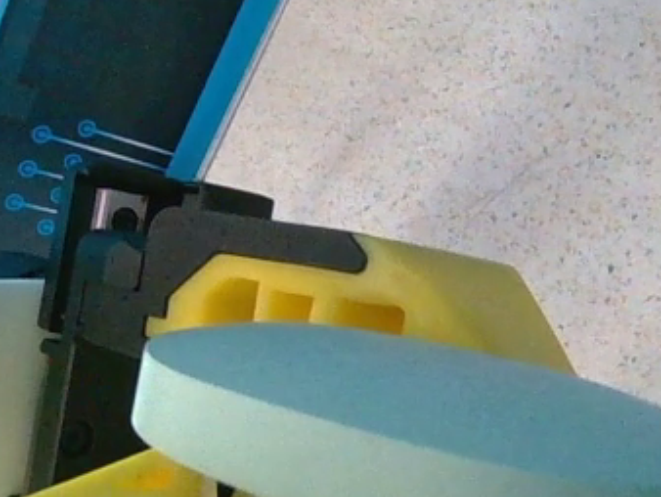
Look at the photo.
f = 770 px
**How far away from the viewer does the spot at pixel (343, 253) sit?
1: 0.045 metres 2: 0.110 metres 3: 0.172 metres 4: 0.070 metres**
2

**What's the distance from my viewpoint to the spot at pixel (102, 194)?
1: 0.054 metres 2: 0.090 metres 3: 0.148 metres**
3

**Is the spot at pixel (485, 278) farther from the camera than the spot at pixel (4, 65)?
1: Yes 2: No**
2

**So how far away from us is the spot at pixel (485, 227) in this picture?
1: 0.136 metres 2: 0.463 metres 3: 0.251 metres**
2

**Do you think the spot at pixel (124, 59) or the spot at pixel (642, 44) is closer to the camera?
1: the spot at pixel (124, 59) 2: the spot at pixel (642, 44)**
2

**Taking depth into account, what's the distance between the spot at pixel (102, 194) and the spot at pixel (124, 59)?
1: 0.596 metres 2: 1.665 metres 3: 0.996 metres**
1

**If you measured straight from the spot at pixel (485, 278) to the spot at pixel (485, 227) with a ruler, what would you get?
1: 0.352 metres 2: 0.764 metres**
1

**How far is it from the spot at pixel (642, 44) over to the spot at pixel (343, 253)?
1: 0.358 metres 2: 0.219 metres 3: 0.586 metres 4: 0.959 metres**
1

